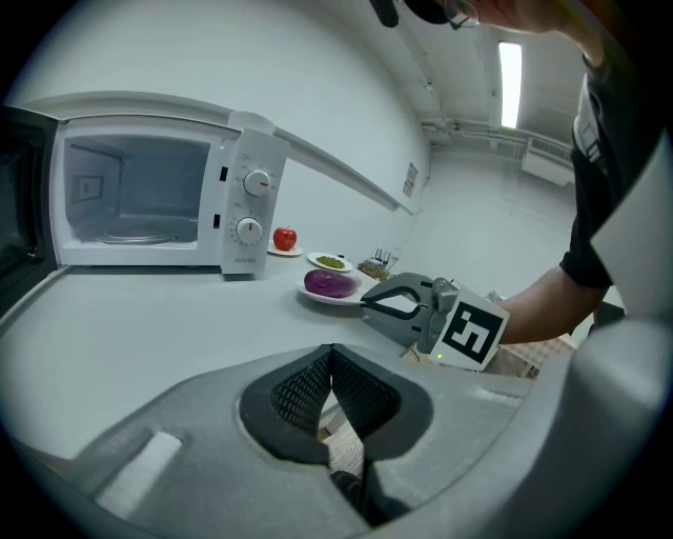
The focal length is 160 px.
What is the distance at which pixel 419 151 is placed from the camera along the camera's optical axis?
233.6cm

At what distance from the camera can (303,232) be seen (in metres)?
1.674

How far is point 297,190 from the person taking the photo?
1425 mm

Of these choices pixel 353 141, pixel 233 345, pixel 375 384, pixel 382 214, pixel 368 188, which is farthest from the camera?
pixel 382 214

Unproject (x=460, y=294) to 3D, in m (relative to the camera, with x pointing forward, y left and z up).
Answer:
(0.151, -0.141, -0.029)

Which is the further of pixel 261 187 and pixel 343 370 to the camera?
pixel 261 187

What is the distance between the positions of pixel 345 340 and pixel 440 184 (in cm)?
382.4

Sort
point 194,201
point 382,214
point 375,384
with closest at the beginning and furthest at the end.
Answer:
point 375,384
point 194,201
point 382,214

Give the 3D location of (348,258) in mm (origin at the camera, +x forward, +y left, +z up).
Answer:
(2374, -216, 144)

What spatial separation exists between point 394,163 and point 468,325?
2590 millimetres

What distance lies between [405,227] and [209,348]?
356.5 centimetres

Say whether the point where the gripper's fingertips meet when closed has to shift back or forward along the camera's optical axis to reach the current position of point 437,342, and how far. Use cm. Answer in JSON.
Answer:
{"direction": "forward", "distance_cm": 4.6}

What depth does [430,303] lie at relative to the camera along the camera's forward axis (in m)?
0.194

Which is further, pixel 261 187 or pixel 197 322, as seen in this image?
pixel 261 187

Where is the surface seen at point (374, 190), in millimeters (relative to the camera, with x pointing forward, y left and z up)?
(2122, -586, 1124)

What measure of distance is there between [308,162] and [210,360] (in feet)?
5.491

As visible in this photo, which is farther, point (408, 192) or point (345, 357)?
point (408, 192)

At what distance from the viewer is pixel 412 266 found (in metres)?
3.182

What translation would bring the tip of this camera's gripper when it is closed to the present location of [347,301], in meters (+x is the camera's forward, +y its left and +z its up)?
(0.142, -0.014, -0.001)

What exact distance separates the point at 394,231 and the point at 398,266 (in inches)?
34.79

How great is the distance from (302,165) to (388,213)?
5.682 feet

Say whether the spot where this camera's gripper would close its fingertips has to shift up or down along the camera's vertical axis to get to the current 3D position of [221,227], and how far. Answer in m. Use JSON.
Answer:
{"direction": "up", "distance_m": 0.123}

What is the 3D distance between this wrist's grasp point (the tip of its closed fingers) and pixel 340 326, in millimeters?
133

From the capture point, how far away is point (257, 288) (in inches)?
10.65

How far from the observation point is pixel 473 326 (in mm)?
130

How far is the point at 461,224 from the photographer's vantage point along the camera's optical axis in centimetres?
250.9

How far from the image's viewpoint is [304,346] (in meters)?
0.182
